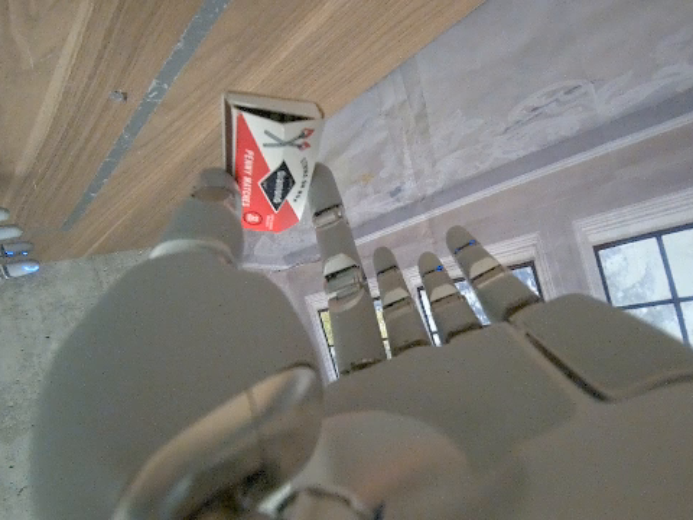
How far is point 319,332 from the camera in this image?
0.642 meters

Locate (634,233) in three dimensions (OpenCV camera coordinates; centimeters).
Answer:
(30.9, -2.6, 32.6)

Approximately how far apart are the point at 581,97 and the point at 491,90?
99 millimetres

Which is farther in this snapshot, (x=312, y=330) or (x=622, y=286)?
(x=312, y=330)

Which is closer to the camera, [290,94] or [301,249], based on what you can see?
[290,94]

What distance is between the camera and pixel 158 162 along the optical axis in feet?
1.676

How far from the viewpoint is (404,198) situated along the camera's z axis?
1.586 feet

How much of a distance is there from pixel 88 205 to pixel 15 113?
0.270m

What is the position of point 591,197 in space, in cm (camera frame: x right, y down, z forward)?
(27.5, -6.5, 34.5)

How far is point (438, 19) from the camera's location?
0.399m

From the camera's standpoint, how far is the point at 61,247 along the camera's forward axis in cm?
71.6

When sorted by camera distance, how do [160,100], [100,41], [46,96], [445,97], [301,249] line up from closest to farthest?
[100,41] → [46,96] → [160,100] → [445,97] → [301,249]

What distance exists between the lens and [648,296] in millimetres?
325

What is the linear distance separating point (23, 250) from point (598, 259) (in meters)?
0.664

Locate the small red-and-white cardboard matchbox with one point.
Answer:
[273, 172]

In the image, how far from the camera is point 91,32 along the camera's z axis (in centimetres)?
27.6

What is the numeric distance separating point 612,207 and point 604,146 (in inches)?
2.41

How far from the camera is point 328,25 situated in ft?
1.151
